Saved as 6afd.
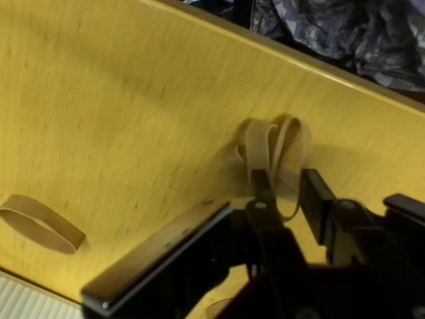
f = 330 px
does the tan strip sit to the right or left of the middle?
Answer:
left
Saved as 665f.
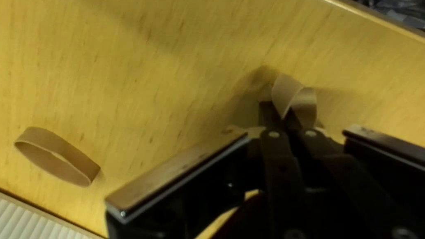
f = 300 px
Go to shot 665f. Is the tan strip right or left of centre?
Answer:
left
